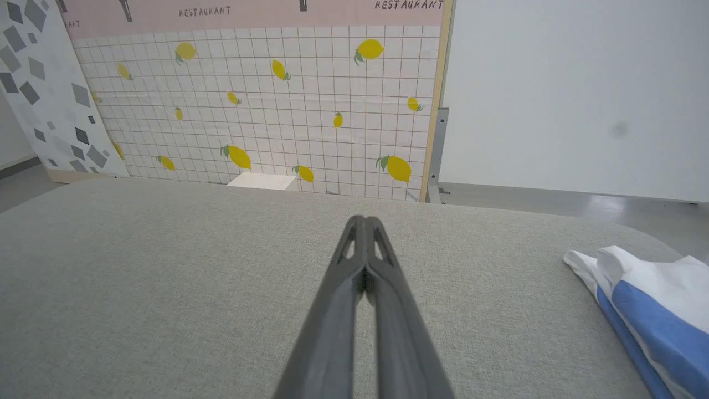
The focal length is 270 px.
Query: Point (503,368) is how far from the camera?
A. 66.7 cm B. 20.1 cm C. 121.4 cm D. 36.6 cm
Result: B.
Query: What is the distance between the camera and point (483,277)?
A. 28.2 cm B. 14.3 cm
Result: A.
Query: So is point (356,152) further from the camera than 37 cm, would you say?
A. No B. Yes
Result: B.
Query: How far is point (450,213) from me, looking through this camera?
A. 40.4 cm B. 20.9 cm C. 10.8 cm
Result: A.
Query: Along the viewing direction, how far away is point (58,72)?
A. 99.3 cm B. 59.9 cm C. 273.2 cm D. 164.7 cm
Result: A.
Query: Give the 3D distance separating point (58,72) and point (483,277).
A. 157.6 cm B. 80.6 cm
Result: A.
